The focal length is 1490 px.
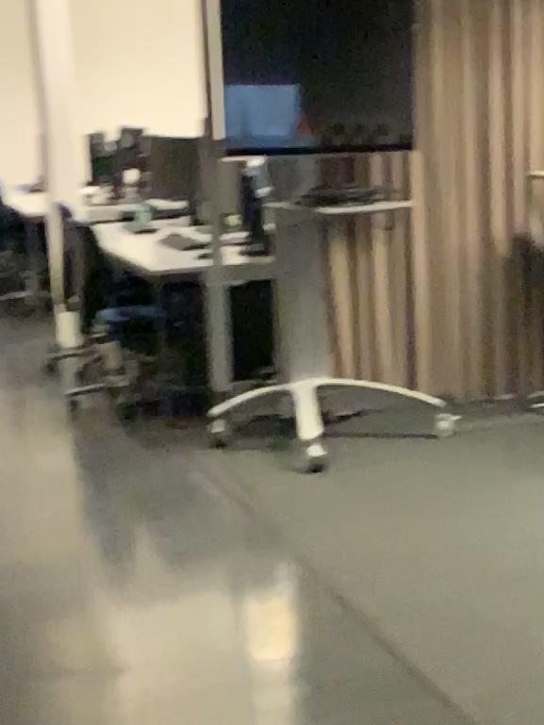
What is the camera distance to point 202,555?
16.2ft

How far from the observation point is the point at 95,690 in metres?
3.90

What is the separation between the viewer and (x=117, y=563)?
491 cm

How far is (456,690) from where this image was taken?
12.4 feet
